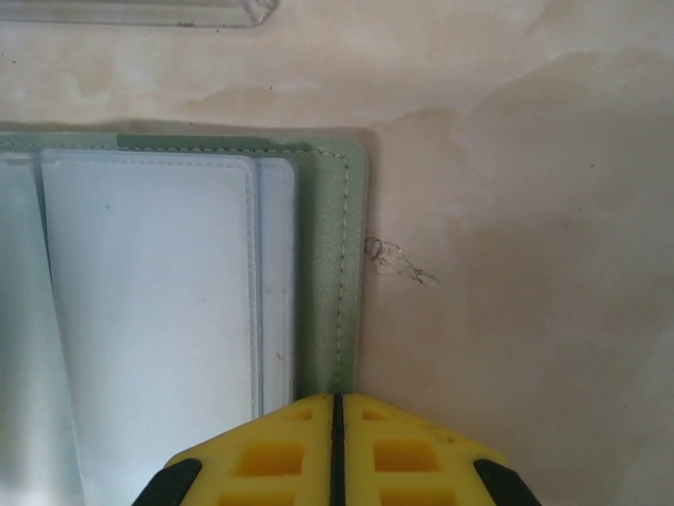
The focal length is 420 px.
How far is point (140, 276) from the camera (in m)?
0.094
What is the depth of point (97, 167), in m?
0.092
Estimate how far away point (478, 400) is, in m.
0.086
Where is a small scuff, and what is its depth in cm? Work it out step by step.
Location: (400, 265)
Edge pixels: (365, 252), (429, 273)
Apparent size = √((429 − 365)² + (273 − 252)²) = 67 px
Real size ≈ 1.4 cm
Depth = focal length × real size ÷ apparent size = 420 × 1.4 ÷ 67 = 8.8 cm
